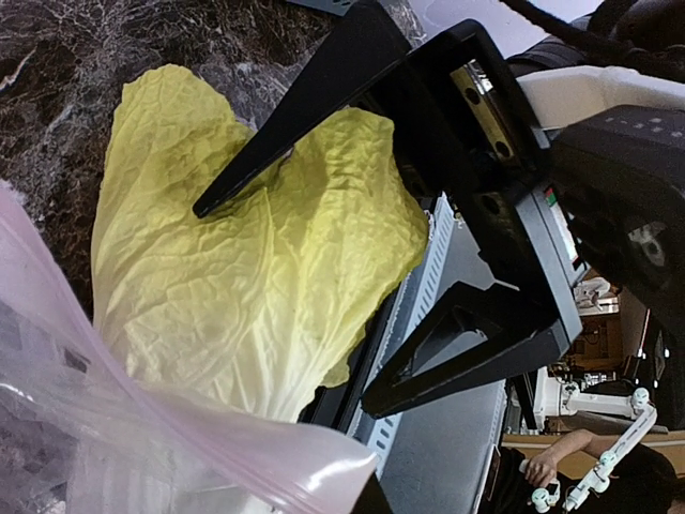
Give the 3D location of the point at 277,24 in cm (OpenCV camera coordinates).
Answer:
(-4.3, -18.0, 24.2)

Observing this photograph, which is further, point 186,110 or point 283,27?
point 283,27

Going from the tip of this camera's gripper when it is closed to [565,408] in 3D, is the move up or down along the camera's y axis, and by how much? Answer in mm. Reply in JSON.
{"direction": "down", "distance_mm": 342}

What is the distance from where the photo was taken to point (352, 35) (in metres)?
0.082

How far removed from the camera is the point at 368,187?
0.116 metres

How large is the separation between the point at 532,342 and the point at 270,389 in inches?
3.51

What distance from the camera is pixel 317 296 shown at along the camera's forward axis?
11.0 cm

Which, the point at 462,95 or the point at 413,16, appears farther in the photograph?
the point at 413,16

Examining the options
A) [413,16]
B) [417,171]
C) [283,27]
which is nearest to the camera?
[417,171]

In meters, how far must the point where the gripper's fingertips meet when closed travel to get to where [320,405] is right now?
0.147

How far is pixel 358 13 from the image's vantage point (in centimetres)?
7.9

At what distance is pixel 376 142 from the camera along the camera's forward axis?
0.116m

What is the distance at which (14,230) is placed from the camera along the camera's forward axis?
10.7 centimetres

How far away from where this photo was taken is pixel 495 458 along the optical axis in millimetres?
540

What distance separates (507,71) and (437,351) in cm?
11.5

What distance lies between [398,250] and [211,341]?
6.8 centimetres

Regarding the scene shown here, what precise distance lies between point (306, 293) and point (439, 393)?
2.45 inches

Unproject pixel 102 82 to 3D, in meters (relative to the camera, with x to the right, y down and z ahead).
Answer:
(-0.111, -0.084, 0.138)

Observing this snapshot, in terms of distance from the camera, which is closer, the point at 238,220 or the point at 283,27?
the point at 238,220

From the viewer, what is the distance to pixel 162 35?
6.49 inches

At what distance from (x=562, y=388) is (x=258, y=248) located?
99.9cm

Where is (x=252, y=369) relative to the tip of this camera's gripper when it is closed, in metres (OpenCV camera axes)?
(-0.026, -0.022, 0.007)

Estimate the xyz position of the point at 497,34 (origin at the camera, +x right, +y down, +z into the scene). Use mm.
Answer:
(304, -413, 546)

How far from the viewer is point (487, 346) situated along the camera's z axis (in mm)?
123

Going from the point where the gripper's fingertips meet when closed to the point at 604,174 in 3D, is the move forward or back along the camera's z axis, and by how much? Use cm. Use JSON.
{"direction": "back", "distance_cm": 3.8}

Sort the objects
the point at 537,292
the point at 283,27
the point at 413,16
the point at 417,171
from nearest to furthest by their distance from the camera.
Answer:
1. the point at 537,292
2. the point at 417,171
3. the point at 283,27
4. the point at 413,16

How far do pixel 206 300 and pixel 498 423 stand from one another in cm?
65.9
